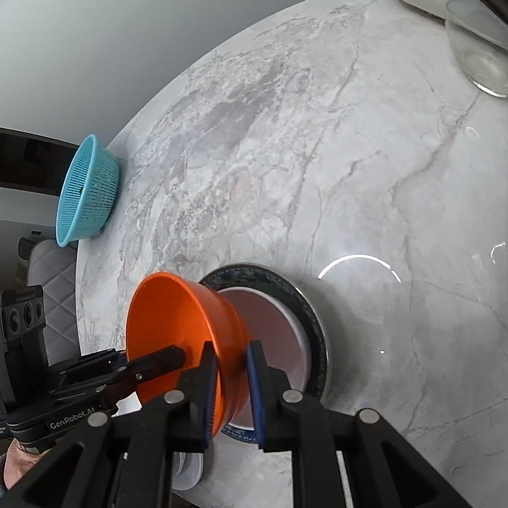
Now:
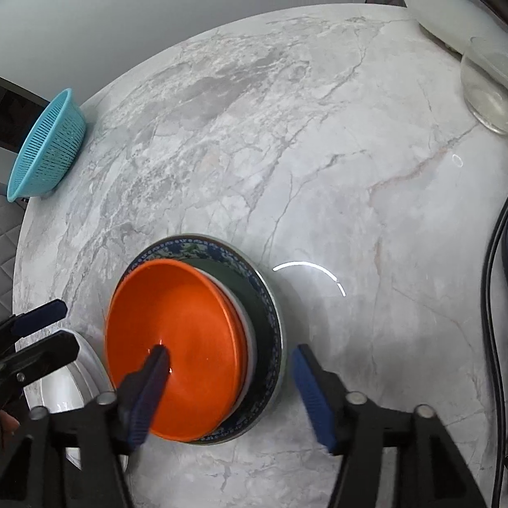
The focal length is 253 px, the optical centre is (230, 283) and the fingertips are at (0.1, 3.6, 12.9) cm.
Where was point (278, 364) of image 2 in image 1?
[325, 368]
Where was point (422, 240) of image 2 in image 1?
[446, 230]
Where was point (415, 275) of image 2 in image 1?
[444, 266]
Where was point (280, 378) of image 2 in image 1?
[328, 379]
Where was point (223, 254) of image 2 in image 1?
[268, 277]
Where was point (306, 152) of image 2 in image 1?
[327, 164]
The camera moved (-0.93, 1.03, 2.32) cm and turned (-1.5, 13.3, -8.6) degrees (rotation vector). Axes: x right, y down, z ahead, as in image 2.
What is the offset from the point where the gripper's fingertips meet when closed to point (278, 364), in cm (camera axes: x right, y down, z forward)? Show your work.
Match in image 1: (325, 368)
Lens distortion: too large to triangulate
Estimated depth ≈ 13.5 cm
Right of the camera ≈ 2.7 cm
Down from the camera ≈ 4.6 cm
Offset = (right, down, depth) - fingertips = (2.7, 4.6, 13.5) - (0.1, 3.6, 12.9) = (2.6, 1.0, 0.6) cm
Would closing now pinch that exact spot? maybe
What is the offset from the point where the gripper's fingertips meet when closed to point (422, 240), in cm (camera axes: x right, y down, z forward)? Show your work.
Match in image 1: (446, 230)
Lens distortion: too large to triangulate
Estimated depth ≈ 14.2 cm
Right of the camera ≈ 13.9 cm
Down from the camera ≈ -3.1 cm
Offset = (right, down, depth) - fingertips = (13.9, -3.1, 14.2) - (0.1, 3.6, 12.9) = (13.8, -6.7, 1.3) cm
Would closing now pinch that exact spot? no
